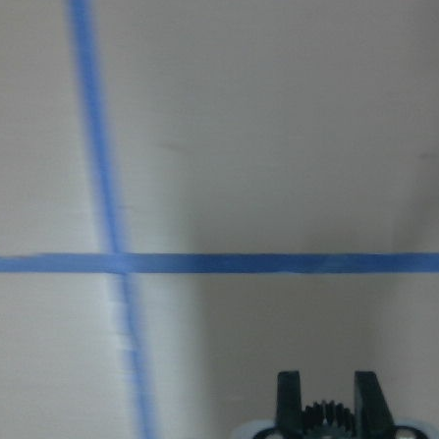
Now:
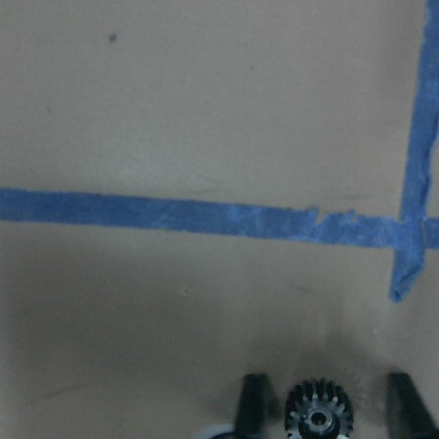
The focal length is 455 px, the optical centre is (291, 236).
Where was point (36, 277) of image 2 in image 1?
[361, 307]
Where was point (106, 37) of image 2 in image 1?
[414, 156]
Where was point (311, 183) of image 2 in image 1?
out of view
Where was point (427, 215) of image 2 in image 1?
out of view
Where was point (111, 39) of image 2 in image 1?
[417, 157]
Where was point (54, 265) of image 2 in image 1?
[373, 299]
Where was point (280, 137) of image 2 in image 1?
out of view
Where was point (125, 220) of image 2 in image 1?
[420, 267]
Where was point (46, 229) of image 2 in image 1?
[369, 276]
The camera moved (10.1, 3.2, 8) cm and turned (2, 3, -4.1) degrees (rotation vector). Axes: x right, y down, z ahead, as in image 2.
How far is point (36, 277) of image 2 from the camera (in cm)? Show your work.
In image 1: (361, 307)
Lens distortion: small
Without the rotation = (361, 307) rotated by (-2, -3, 4.1) degrees = (331, 327)
Disparity in x = 331 - 36 = 295 px
Pixels from centre = 331 - 291 = 40 px
Depth = (focal length * move right - pixels from centre * move ahead) / disparity = (455 * 10.1 - 40 * 8) / 295 = (4595.5 - 320) / 295 = 4275.5 / 295 = 14.5 cm
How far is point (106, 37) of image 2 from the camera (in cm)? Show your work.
In image 1: (414, 156)
Lens distortion: small
Without the rotation = (414, 156) rotated by (-2, -3, 4.1) degrees = (393, 181)
Disparity in x = 393 - 106 = 287 px
Pixels from centre = 393 - 291 = 102 px
Depth = (focal length * move right - pixels from centre * move ahead) / disparity = (455 * 10.1 - 102 * 8) / 287 = (4595.5 - 816) / 287 = 3779.5 / 287 = 13.2 cm
